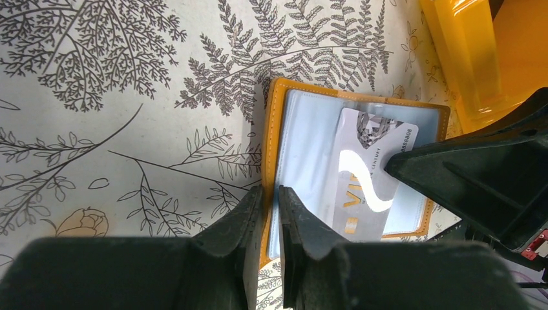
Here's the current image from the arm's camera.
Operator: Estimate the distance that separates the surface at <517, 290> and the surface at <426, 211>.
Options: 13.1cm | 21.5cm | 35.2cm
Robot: 21.5cm
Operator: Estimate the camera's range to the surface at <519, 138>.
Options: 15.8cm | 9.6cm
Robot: 15.8cm
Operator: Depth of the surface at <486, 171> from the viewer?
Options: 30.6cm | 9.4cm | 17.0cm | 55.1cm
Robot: 17.0cm
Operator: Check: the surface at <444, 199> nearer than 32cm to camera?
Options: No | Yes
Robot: Yes
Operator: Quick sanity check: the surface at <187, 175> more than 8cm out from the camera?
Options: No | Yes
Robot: Yes
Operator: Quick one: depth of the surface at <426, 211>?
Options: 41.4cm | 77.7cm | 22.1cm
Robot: 22.1cm
